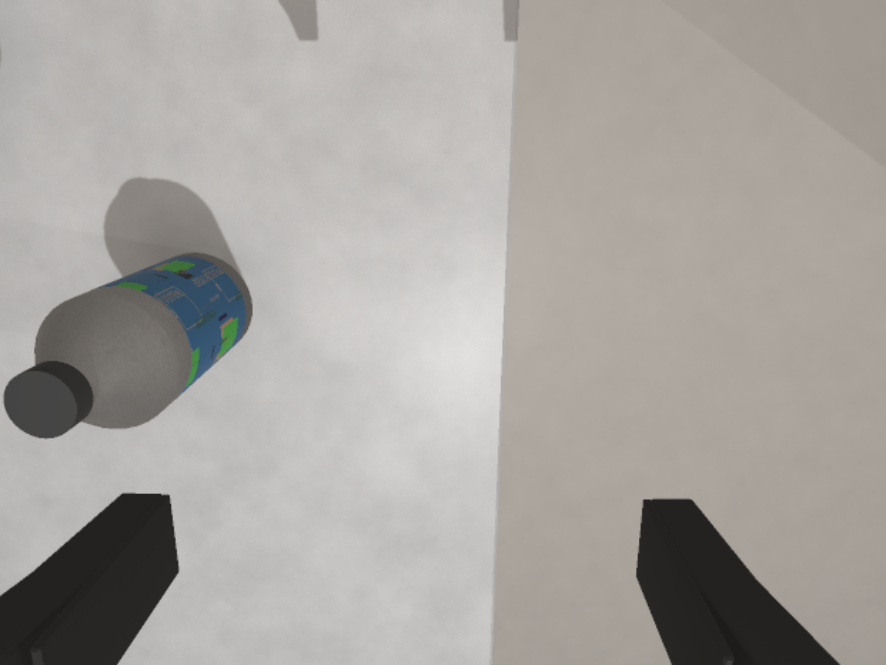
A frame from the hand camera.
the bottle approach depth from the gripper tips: 0.183 m
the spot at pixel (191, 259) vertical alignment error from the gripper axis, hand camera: up by 0.004 m
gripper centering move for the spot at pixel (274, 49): left by 0.102 m, up by 0.128 m
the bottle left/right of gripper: left
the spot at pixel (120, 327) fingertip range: 0.237 m
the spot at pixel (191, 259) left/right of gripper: left
